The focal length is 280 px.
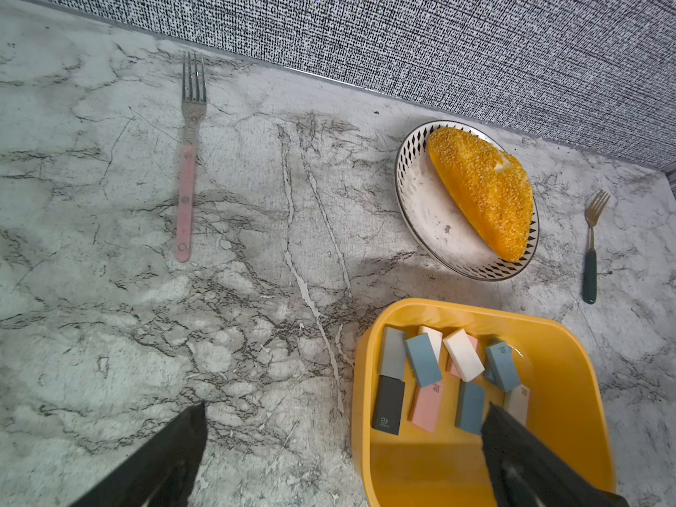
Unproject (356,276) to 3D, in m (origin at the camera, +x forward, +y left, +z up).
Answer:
(0.302, -0.020, -0.024)

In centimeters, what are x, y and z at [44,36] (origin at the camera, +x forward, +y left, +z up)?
(28.5, 29.1, 20.2)

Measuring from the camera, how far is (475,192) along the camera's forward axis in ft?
1.00

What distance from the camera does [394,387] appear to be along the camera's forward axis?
262 mm

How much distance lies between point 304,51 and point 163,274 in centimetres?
31.5

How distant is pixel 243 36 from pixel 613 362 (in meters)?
0.62

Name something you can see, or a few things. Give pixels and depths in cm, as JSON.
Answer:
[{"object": "white plate", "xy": [421, 211], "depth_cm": 34.5}, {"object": "pink eraser", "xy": [426, 406], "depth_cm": 26.9}, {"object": "green-handled fork", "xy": [589, 272], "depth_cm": 40.2}, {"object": "yellow storage box", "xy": [466, 312], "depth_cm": 25.9}, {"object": "blue eraser", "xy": [502, 364], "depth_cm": 29.6}, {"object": "pink-handled fork", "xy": [186, 198], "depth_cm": 27.3}]

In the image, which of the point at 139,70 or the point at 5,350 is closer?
the point at 5,350

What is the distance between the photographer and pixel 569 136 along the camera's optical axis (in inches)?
20.12

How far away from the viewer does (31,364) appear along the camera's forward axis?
20.6 cm

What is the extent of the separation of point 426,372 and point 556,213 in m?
0.33

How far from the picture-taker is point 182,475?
79 millimetres

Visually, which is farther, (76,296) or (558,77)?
(558,77)

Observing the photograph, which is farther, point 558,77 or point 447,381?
point 558,77

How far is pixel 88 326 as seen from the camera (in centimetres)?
22.3

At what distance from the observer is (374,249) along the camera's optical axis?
0.32m

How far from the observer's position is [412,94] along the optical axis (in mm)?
432

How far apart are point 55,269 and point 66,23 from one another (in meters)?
0.25
